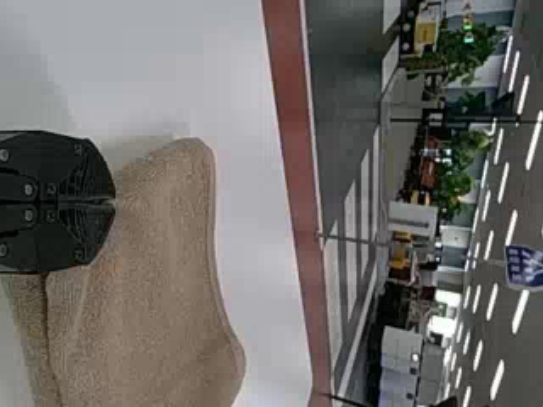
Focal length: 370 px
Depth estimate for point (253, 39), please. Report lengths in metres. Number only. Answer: 0.421
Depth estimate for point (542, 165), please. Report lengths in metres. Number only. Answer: 7.136
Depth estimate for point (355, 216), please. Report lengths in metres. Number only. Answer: 5.433
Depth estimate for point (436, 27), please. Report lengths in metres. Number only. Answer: 7.662
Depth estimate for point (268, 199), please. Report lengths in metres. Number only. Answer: 0.504
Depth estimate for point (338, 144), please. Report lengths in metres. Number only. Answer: 4.150
